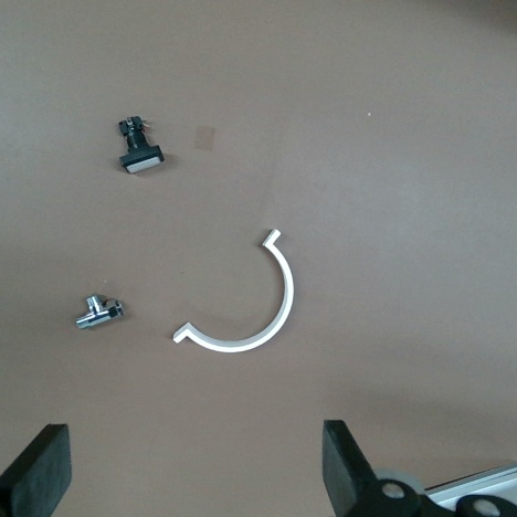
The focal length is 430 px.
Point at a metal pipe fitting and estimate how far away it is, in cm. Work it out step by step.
Location: (98, 313)
Edges: (92, 295), (102, 323)
Apparent size = √((102 - 92)² + (323 - 295)²) = 30 px
Real size ≈ 3.8 cm
Depth = focal length · real size / apparent size = 430 · 3.8 / 30 = 54.5 cm
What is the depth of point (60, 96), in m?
0.53
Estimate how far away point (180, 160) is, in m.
0.55
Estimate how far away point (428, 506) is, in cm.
10.3
